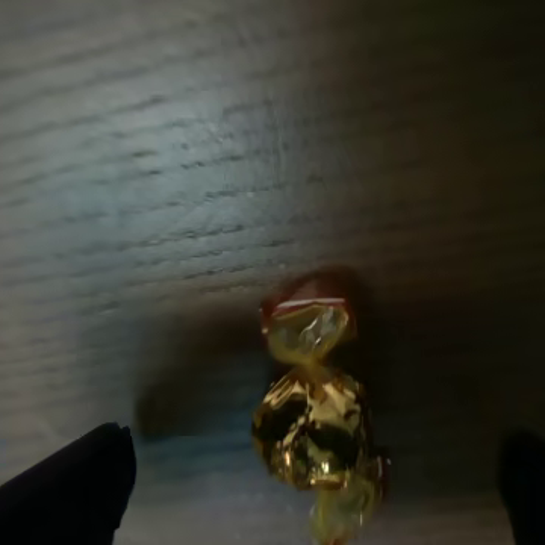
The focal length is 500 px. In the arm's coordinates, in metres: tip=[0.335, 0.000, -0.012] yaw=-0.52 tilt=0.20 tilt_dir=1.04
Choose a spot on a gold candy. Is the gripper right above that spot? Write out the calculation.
Gold candy: at (312, 409)
Spot straight below the gripper: (322, 429)
Gap right in the picture ≈ -0.002 m
Gap up in the picture ≈ 0.012 m
Picture right, in the arm's axes = (cos(yaw), sin(yaw)) = (cos(-0.52), sin(-0.52)) = (0.868, -0.497)
Picture up, in the arm's axes = (-sin(yaw), cos(yaw)) = (0.497, 0.868)
Move = gap right × picture right + gap up × picture up = -0.002 × (0.868, -0.497) + 0.012 × (0.497, 0.868) = (0.004, 0.011) m
Target = tip + move = (0.335, 0.000) + (0.004, 0.011) = (0.339, 0.011) m
Distance to move = √(0.004² + 0.011²) = 0.012 m
Lined up (within 0.02 m)? 0.012 < 0.02, so yes
